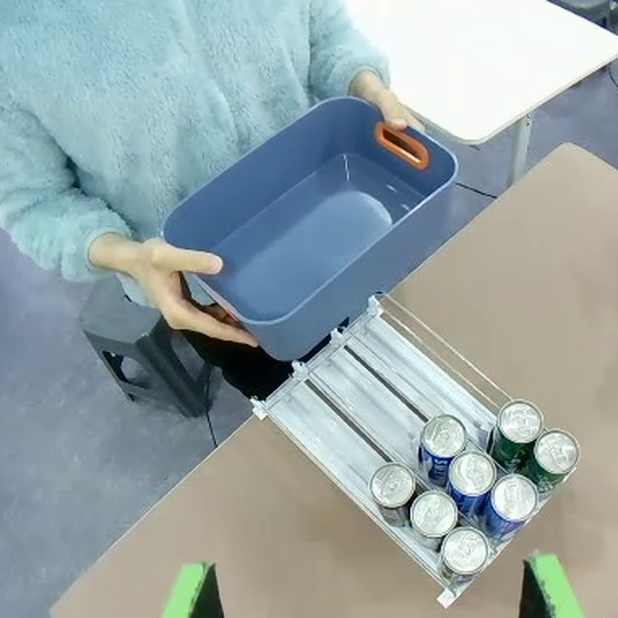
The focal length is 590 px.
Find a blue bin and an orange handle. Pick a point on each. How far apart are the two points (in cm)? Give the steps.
Blue bin: at (328, 214), depth ≈ 70.0 cm
Orange handle: at (396, 141), depth ≈ 65.7 cm
Gap across the image ≈ 11.6 cm
Depth gap = 70.0 - 65.7 = 4.3 cm
Distance = √(gap across the image² + depth gap²) = √(11.6² + 4.3²) = 12.4 cm
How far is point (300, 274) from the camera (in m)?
0.665
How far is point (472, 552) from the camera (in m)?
0.604
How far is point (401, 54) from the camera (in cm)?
113.9
